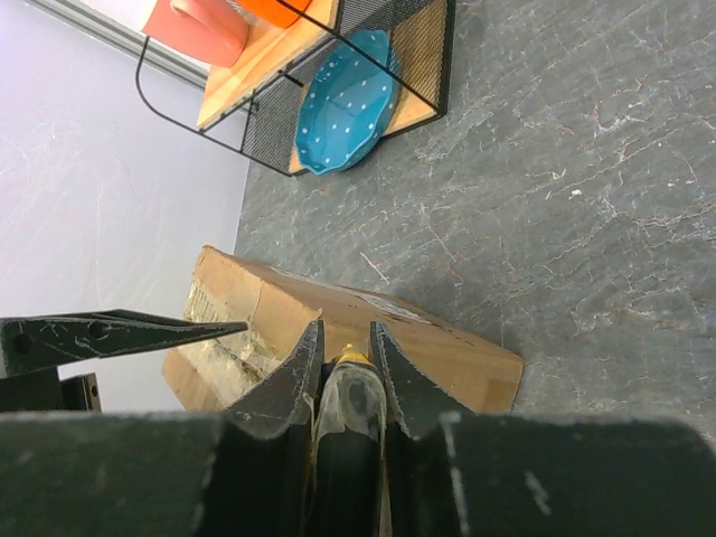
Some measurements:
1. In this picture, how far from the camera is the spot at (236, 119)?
The depth is 0.916 m.
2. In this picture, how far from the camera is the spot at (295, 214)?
The depth is 0.670 m.
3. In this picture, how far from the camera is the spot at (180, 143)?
The depth is 0.829 m.
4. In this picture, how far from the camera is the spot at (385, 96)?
The depth is 0.527 m.
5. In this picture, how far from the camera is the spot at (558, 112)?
The depth is 0.380 m.
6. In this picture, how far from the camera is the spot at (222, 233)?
The depth is 0.867 m.
